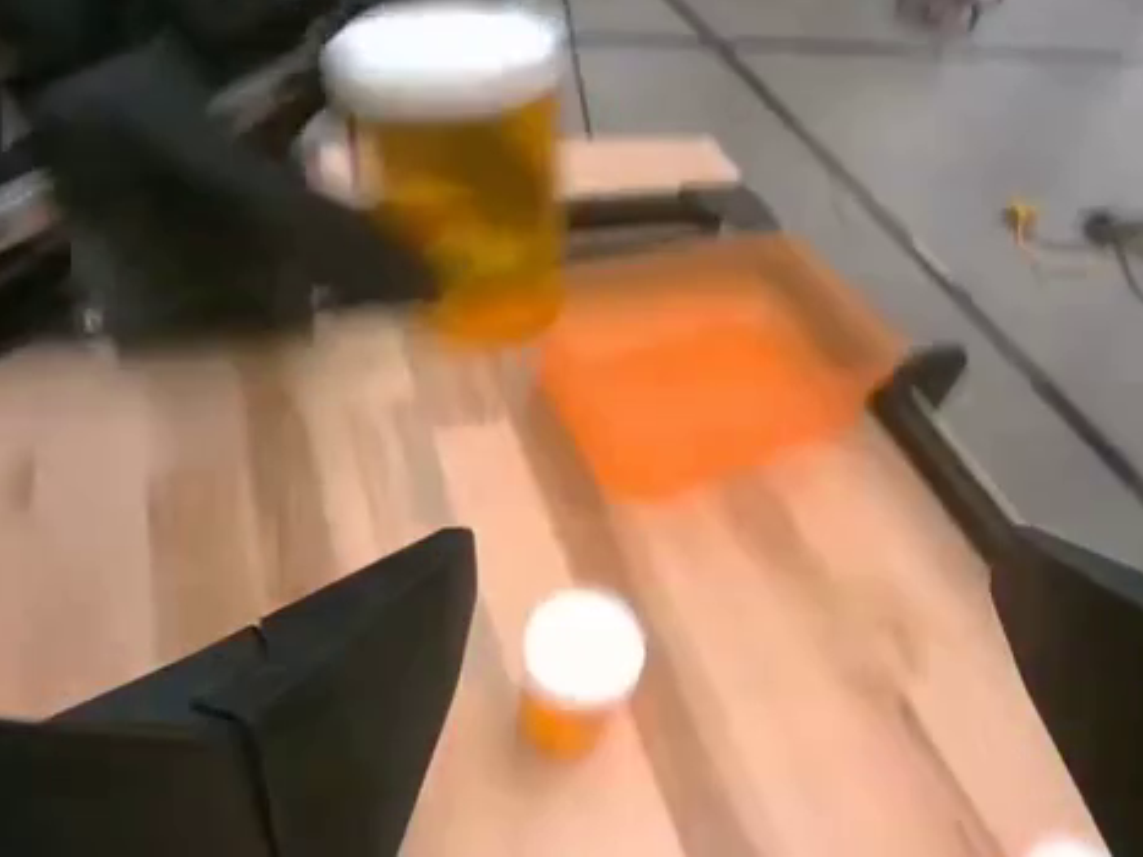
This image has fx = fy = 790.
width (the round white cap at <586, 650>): 4 centimetres
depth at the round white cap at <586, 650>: 29 centimetres
